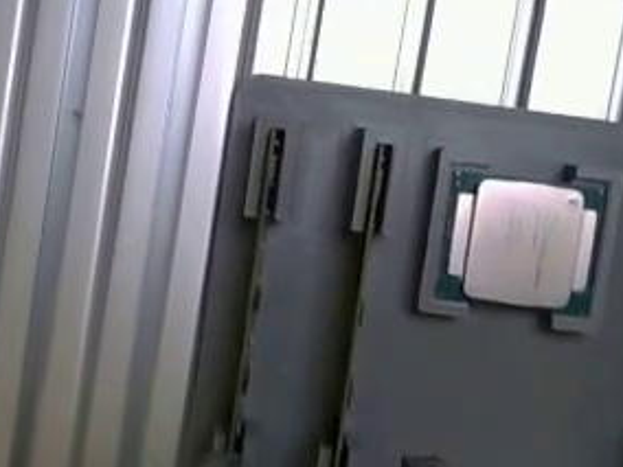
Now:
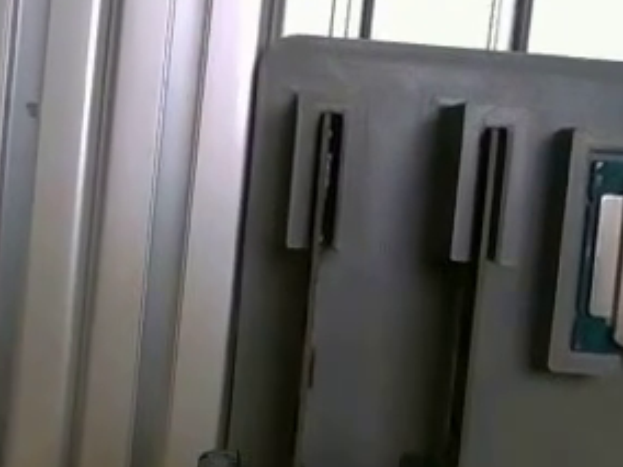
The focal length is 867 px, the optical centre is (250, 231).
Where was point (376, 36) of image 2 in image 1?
[315, 77]
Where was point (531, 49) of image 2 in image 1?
[421, 90]
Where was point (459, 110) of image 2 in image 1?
[362, 132]
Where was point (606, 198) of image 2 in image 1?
[461, 196]
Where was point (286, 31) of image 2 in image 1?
[254, 71]
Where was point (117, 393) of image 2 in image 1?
[126, 315]
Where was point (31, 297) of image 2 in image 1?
[70, 245]
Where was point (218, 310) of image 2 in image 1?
[198, 261]
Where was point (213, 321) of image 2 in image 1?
[195, 268]
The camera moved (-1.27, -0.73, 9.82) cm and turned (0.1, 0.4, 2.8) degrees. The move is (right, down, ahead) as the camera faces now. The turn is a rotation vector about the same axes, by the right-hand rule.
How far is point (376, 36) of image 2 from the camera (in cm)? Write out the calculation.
In image 1: (315, 77)
Lens distortion: small
Without the rotation = (315, 77) rotated by (-0.1, -0.4, -2.8) degrees = (301, 76)
Parallax in x = 301 - 376 = -75 px
Pixels from centre = 301 - 250 = 51 px
Depth = (focal length * move right - pixels from centre * move ahead) / parallax = (867 * (-1.27) - 51 * 9.82) / (-75) = (-1101.09 - 500.82) / (-75) = -1601.91 / (-75) = 21.4 cm
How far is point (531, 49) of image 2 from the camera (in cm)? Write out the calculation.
In image 1: (421, 90)
Lens distortion: small
Without the rotation = (421, 90) rotated by (-0.1, -0.4, -2.8) degrees = (408, 84)
Parallax in x = 408 - 531 = -123 px
Pixels from centre = 408 - 250 = 158 px
Depth = (focal length * move right - pixels from centre * move ahead) / parallax = (867 * (-1.27) - 158 * 9.82) / (-123) = (-1101.09 - 1551.56) / (-123) = -2652.65 / (-123) = 21.6 cm
